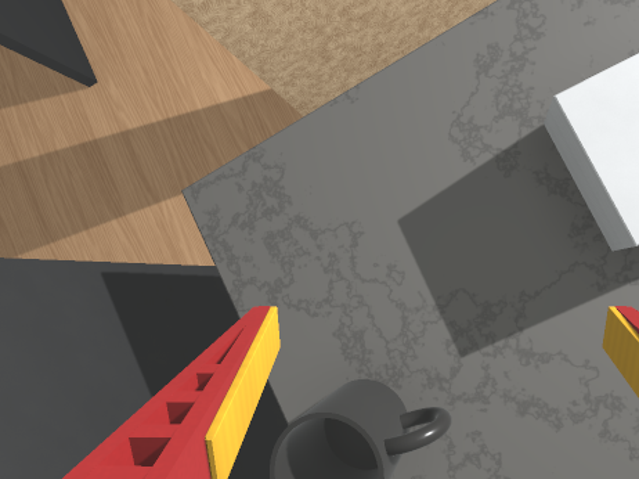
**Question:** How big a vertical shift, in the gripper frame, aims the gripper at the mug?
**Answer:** 0.218 m down

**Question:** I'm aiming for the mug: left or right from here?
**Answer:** Left

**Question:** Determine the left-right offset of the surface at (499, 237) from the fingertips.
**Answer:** 0.065 m right

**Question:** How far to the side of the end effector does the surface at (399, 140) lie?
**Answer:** 0.008 m left

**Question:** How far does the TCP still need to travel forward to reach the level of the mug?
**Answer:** 0.189 m

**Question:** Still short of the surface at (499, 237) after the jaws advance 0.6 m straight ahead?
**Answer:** No

